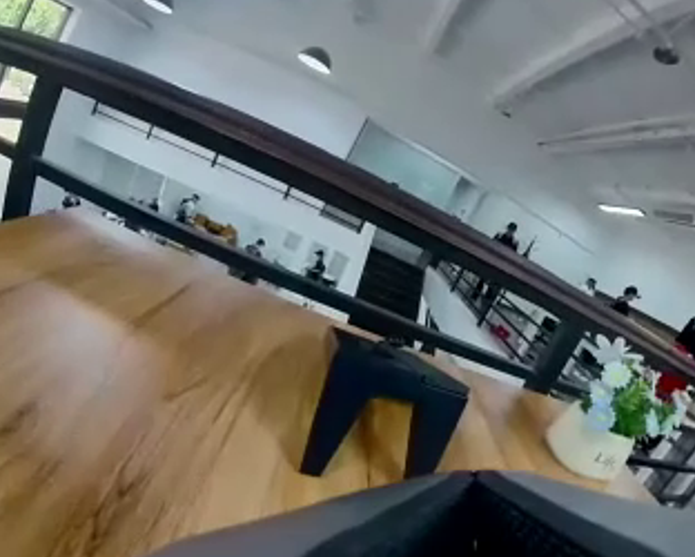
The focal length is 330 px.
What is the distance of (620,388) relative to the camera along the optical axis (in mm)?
317

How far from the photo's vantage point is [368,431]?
1.196 feet

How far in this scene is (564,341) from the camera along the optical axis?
640 millimetres

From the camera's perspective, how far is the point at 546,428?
468 millimetres

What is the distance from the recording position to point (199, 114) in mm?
540

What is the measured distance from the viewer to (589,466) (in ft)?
1.117

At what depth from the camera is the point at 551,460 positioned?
0.382 metres

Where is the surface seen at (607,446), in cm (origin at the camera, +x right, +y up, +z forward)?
(33.2, -23.1, 32.8)

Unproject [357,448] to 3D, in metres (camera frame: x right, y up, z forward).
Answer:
(0.003, -0.177, 0.336)

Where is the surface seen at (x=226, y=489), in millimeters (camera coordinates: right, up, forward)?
(-108, -166, 258)

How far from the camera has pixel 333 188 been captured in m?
0.563

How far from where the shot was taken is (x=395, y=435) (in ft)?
1.211
